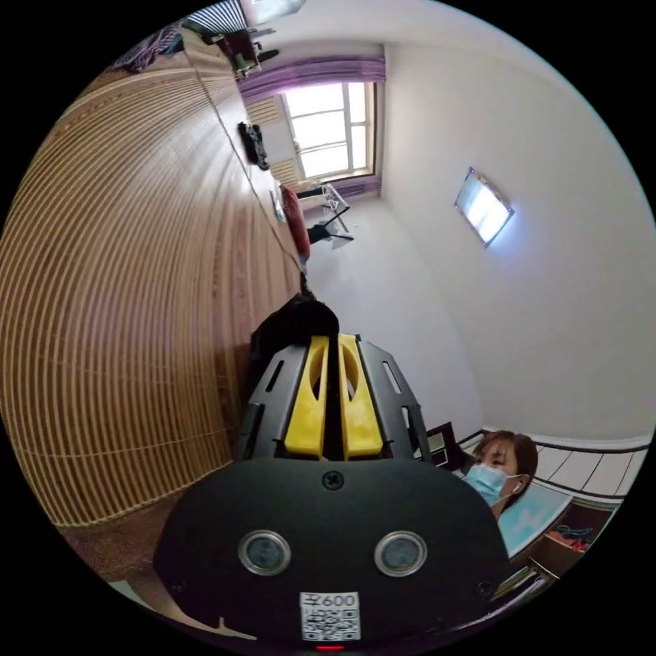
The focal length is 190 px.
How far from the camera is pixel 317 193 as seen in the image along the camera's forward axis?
348.8 cm
